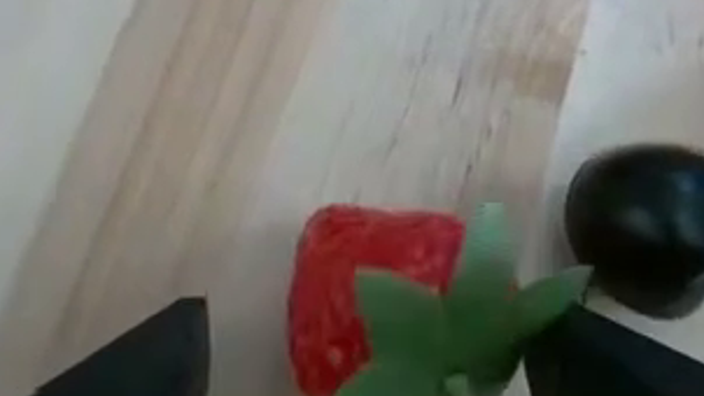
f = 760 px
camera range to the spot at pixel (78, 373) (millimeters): 78
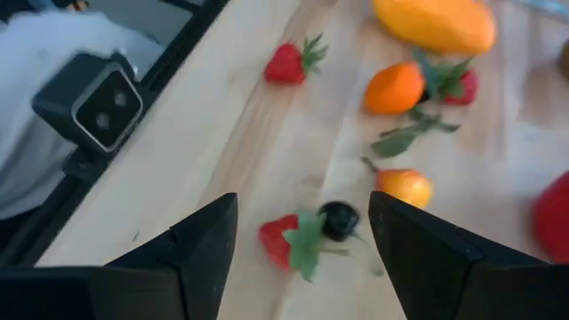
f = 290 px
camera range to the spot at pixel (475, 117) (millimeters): 245
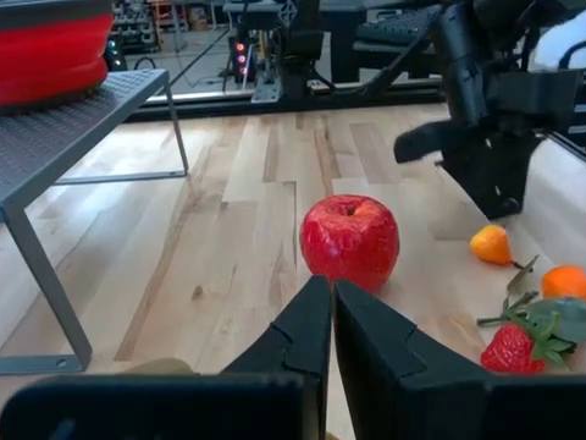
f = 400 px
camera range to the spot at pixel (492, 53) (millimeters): 344
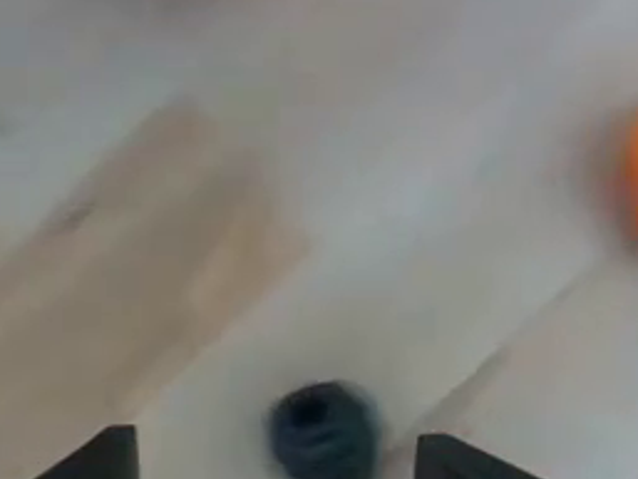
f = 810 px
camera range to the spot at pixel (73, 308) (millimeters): 164
